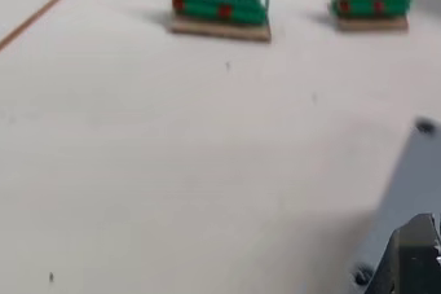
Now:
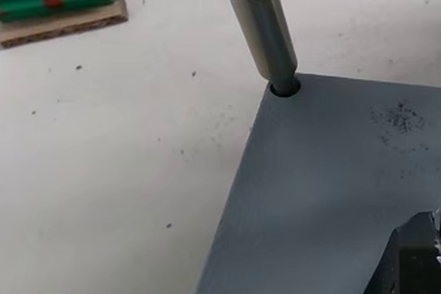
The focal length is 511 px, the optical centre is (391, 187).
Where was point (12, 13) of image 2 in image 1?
[190, 11]
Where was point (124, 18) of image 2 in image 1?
[268, 41]
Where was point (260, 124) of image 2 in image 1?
[409, 147]
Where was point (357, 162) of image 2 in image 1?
out of view
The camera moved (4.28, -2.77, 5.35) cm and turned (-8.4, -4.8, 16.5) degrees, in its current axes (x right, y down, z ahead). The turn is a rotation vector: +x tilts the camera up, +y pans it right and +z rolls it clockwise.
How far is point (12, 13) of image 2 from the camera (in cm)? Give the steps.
In image 1: (190, 11)
Lens distortion: too large to triangulate
Estimated depth ≈ 20.0 cm
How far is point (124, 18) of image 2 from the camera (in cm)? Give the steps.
In image 1: (268, 41)
Lens distortion: too large to triangulate
Estimated depth ≈ 20.9 cm
